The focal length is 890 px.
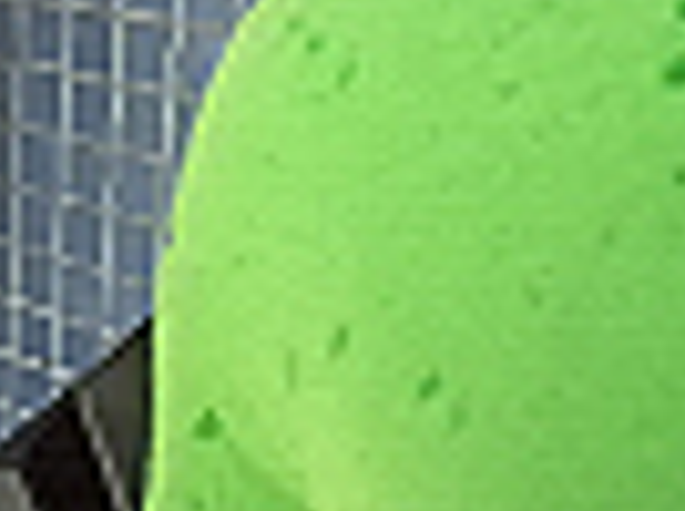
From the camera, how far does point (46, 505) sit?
16.79 inches

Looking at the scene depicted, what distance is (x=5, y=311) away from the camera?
0.808 m

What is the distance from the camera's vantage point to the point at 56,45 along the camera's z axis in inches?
28.46

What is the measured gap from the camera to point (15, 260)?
0.789m

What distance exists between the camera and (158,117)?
2.249 ft

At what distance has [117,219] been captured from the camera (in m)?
0.724
